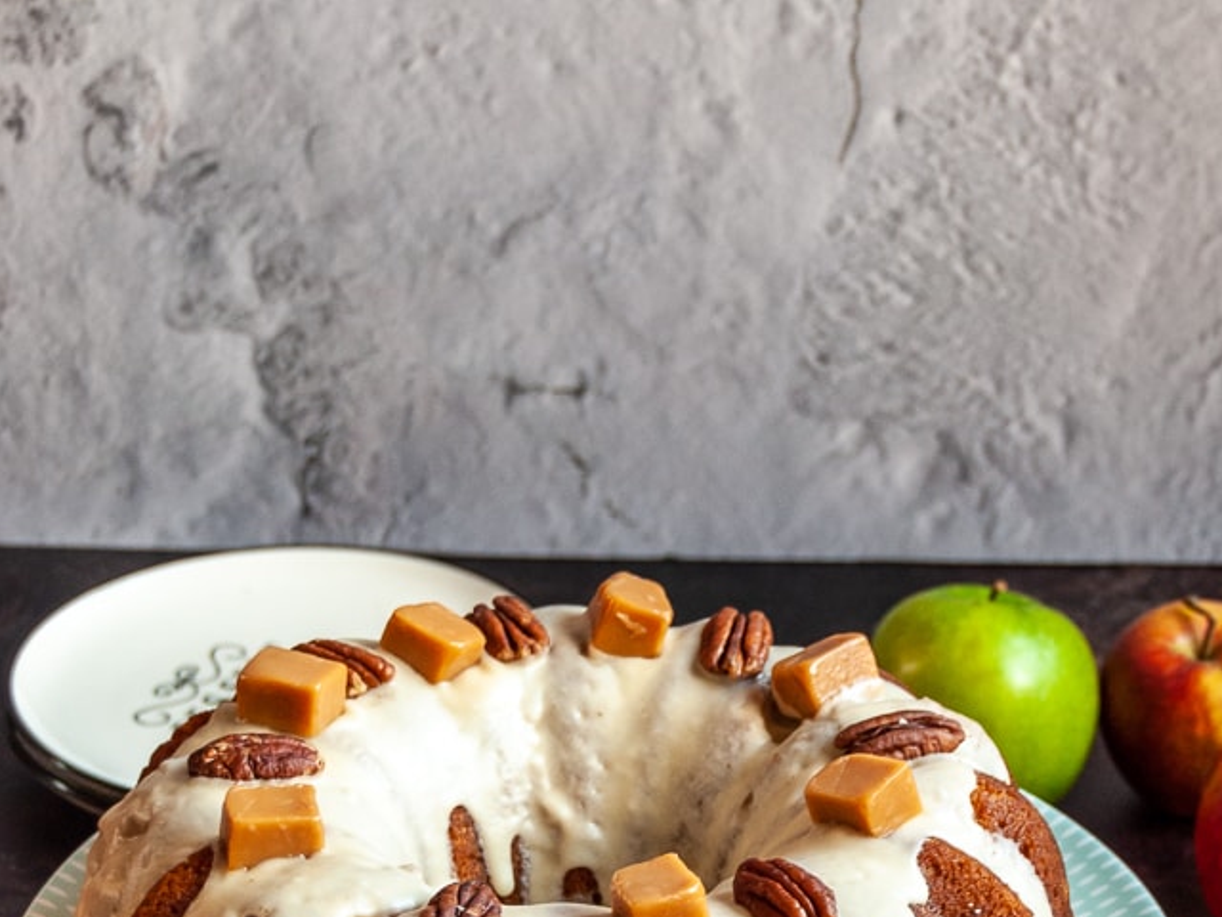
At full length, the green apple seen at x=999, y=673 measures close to 7.5 centimetres.
